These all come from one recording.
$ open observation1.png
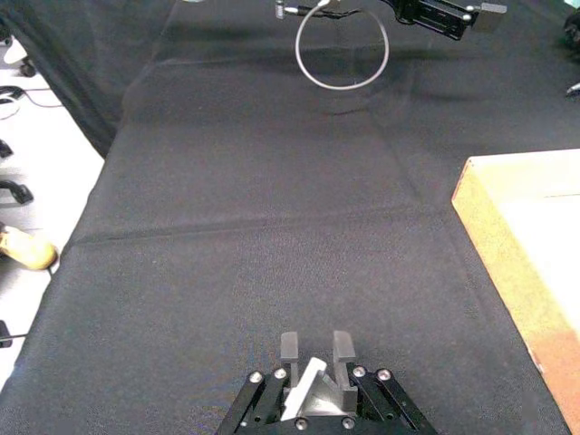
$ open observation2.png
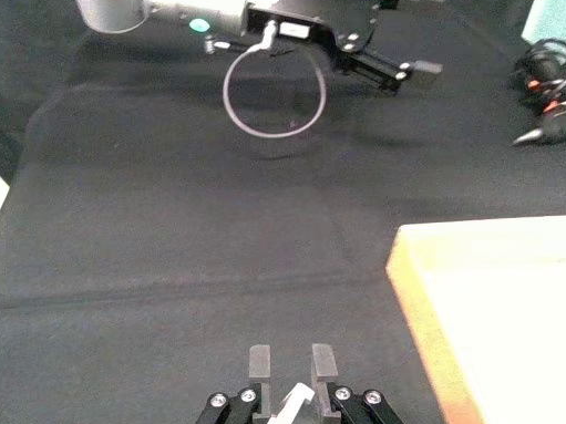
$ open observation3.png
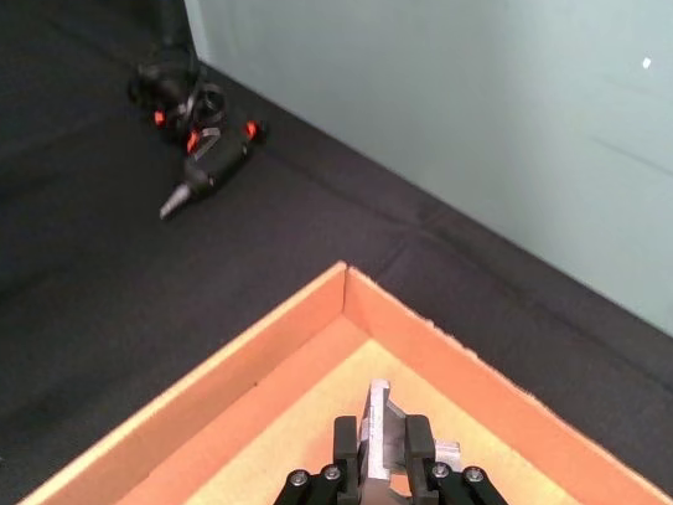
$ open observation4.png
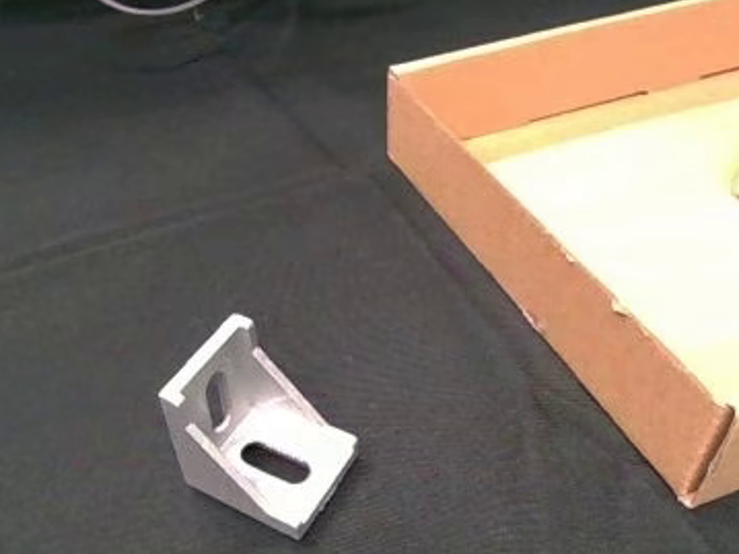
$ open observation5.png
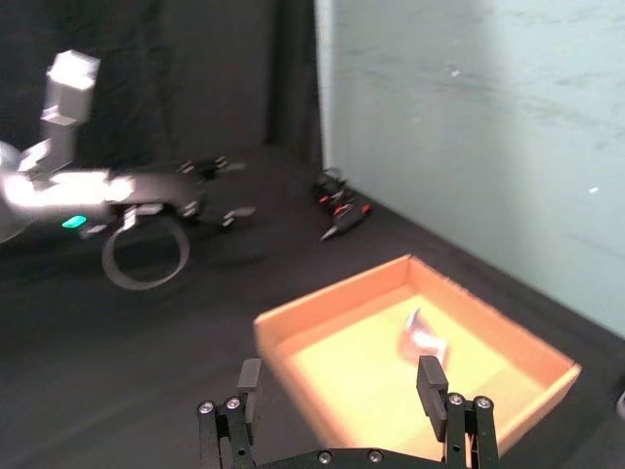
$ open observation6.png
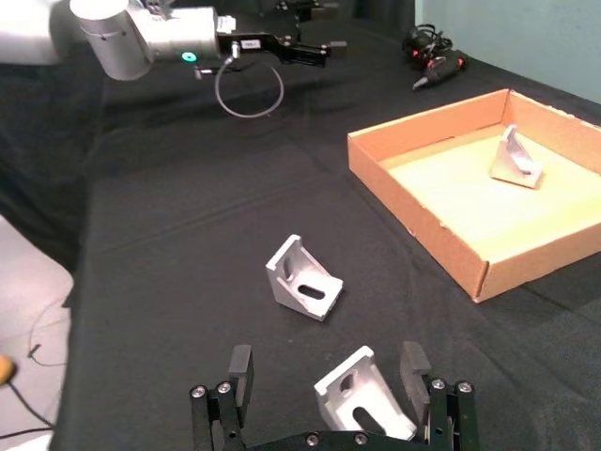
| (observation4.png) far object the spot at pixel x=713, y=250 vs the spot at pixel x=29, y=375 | The spot at pixel x=713, y=250. |
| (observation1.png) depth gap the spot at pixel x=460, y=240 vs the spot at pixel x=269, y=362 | 5 cm. |
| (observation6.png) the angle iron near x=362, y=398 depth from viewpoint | 20 cm. |
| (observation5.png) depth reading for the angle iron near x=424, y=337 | 37 cm. |
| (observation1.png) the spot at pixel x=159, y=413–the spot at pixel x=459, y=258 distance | 20 cm. |
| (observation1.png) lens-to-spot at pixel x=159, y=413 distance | 17 cm. |
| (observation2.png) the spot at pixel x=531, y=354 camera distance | 26 cm. |
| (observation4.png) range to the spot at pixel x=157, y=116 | 39 cm. |
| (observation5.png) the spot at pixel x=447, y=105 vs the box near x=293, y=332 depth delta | 42 cm. |
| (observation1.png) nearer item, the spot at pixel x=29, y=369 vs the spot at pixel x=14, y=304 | The spot at pixel x=29, y=369. |
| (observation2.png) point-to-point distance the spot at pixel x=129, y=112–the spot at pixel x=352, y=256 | 26 cm. |
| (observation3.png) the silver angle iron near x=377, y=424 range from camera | 15 cm. |
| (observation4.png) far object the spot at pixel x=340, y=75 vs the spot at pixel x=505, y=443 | The spot at pixel x=340, y=75. |
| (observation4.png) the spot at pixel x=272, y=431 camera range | 23 cm. |
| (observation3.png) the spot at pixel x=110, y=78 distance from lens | 45 cm. |
